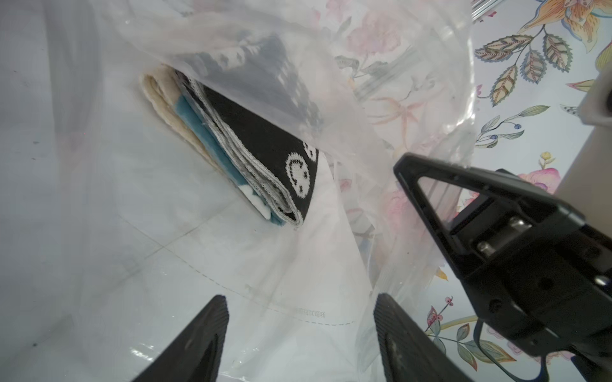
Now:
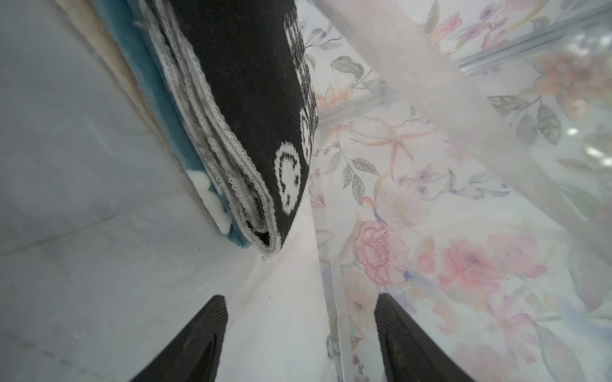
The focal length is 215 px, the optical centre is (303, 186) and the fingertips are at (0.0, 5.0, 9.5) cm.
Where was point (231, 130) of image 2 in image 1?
[256, 158]
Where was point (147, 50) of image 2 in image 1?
[208, 131]
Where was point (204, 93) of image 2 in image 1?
[239, 144]
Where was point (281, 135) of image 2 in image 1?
[287, 150]
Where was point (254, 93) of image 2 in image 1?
[264, 133]
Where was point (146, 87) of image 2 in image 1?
[210, 148]
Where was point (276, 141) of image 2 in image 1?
[284, 155]
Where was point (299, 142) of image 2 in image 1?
[303, 149]
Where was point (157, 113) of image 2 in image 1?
[217, 159]
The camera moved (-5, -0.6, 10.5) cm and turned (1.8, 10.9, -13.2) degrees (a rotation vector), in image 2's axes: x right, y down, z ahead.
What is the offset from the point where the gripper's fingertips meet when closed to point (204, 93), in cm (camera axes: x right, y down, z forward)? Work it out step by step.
Match in image 1: (239, 144)
Lens distortion: small
Without the rotation = (239, 144) rotated by (-1.8, -10.9, 13.2) degrees = (204, 129)
Disparity in y = 129 - 93 = 36 px
Pixels from centre = 129 - 186 = -57 px
Depth = (focal length * move down - pixels from centre * move ahead) / disparity = (215 * (-0.6) - (-57) * 10.5) / 36 = (-129 - (-598.5)) / 36 = 469.5 / 36 = 13.0 cm
Right of the camera ~ -6.0 cm
Down from the camera ~ -5.3 cm
From the fingertips = (right, down, depth) - fingertips = (-6.0, -5.3, 13.0) - (0.0, 5.0, 9.5) = (-6.0, -10.3, 3.5) cm
Between the fingers? no
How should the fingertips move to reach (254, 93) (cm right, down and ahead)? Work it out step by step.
Match in image 1: (264, 133)
Lens distortion: small
Without the rotation = (264, 133) rotated by (-1.8, -10.9, 13.2) degrees = (234, 125)
Disparity in y = 125 - 93 = 32 px
Pixels from centre = 125 - 186 = -61 px
Depth = (focal length * move down - pixels from centre * move ahead) / disparity = (215 * (-0.6) - (-61) * 10.5) / 32 = (-129 - (-640.5)) / 32 = 511.5 / 32 = 16.0 cm
Right of the camera ~ -3.7 cm
Down from the camera ~ -6.5 cm
From the fingertips = (right, down, depth) - fingertips = (-3.7, -6.5, 16.0) - (0.0, 5.0, 9.5) = (-3.7, -11.5, 6.5) cm
Between the fingers? no
